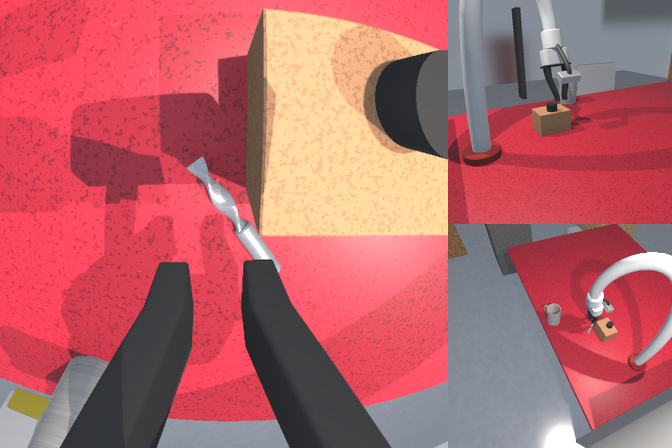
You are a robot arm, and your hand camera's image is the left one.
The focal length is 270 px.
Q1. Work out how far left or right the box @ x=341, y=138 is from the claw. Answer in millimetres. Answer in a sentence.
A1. I need to move sideways to line up with the box @ x=341, y=138, and the move is 39 mm to the right.

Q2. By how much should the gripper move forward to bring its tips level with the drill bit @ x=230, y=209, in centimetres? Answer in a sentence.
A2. To be level with the drill bit @ x=230, y=209, the gripper must still advance 6.1 cm.

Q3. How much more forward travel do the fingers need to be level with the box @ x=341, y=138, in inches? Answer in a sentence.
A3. Depth-wise, along the approach, the box @ x=341, y=138 lies in front of the fingers by 0.5 in.

